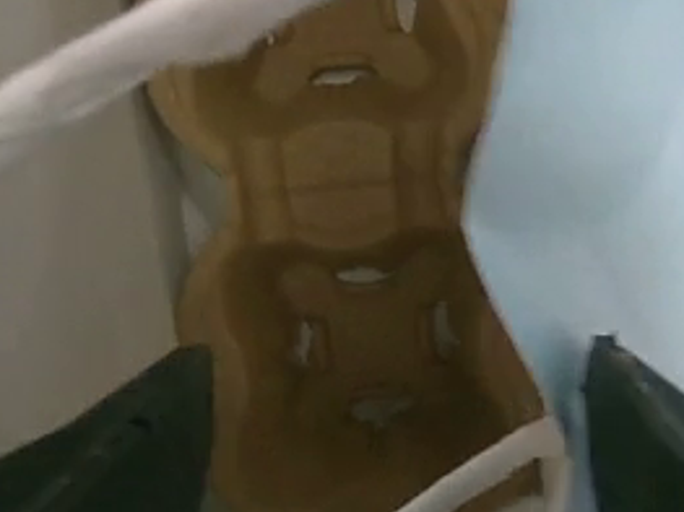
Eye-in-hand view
[request] Estimate depth: point (x=188, y=414).
[reply] 13.2 centimeters.
[request] Please report the distance between the lens and point (x=188, y=443).
[reply] 13.2 centimeters.
[request] What's the distance to point (x=196, y=383) from the camera position?
[reply] 13.7 centimeters.
[request] How far off is point (x=589, y=435) from whoever took this picture?
[reply] 14.7 centimeters.
[request] Straight-line distance, point (x=196, y=383) to point (x=188, y=443)?
[reply] 0.8 centimeters.
